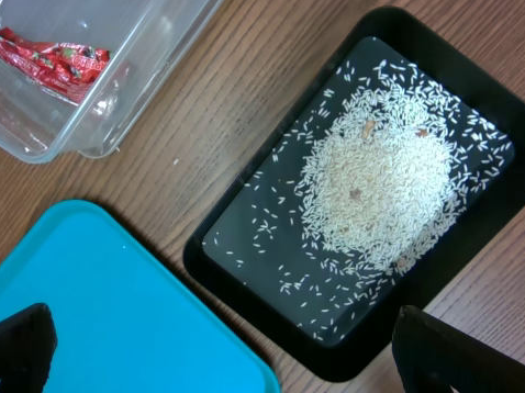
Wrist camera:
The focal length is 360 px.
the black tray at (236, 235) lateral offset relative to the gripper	1.3 cm right
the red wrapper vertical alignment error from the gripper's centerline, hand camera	5.0 cm up
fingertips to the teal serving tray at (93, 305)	31.9 cm
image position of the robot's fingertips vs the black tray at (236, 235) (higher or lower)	lower
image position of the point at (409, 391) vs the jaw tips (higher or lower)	lower
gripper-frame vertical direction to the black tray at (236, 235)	down
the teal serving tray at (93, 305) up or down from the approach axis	down
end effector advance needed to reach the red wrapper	26.3 cm
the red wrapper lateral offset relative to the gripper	16.0 cm left
